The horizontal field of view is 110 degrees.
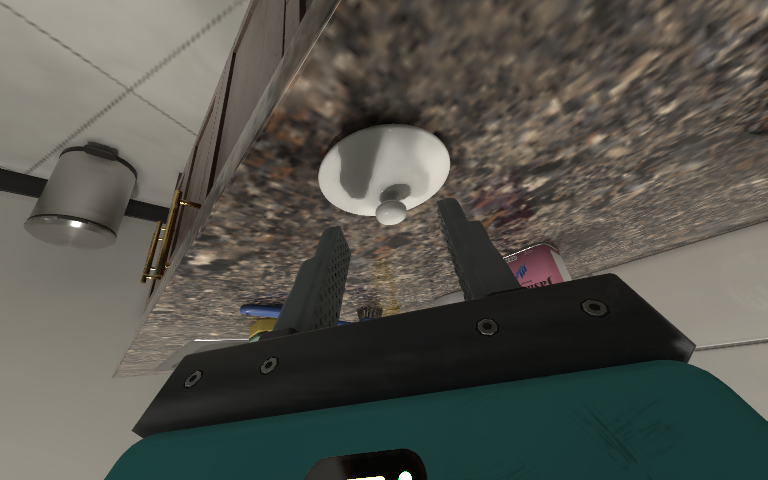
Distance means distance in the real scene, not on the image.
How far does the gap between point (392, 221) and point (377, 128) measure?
0.178 ft

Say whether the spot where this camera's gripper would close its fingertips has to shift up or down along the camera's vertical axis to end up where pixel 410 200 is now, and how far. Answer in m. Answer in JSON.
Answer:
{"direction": "up", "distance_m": 0.020}

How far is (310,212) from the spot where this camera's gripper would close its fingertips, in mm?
91

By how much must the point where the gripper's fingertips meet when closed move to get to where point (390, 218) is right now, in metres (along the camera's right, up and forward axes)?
(0.000, 0.006, 0.012)

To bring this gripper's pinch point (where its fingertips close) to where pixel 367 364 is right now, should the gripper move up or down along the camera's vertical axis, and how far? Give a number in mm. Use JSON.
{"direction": "down", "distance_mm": 33}

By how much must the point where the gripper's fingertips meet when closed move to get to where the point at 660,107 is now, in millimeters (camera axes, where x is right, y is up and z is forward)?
(168, 76, 17)

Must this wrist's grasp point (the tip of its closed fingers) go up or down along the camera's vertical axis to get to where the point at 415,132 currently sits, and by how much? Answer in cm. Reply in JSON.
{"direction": "up", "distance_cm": 5.1}

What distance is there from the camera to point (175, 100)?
1.028m

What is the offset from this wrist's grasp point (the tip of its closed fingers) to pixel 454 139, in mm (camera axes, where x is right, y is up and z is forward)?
(40, 56, 16)

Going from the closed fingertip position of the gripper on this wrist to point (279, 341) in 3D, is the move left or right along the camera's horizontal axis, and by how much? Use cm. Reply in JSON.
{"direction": "left", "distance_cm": 3.1}

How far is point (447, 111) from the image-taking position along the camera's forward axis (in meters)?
0.150

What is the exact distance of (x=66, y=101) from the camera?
977 mm

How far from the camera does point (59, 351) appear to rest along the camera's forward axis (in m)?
1.091

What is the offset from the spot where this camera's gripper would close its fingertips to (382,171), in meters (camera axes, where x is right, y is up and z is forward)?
(-0.005, 0.033, 0.003)

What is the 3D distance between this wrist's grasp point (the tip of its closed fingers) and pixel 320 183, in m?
0.056

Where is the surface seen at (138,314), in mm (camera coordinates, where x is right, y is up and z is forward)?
(-1172, -356, 1298)

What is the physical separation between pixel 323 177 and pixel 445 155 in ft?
0.247

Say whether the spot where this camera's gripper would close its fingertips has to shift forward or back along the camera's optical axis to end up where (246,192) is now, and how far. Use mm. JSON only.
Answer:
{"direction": "forward", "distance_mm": 33}

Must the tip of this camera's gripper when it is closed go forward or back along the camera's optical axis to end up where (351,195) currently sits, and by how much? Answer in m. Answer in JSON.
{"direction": "forward", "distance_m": 0.020}

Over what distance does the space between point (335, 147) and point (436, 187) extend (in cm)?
7.6
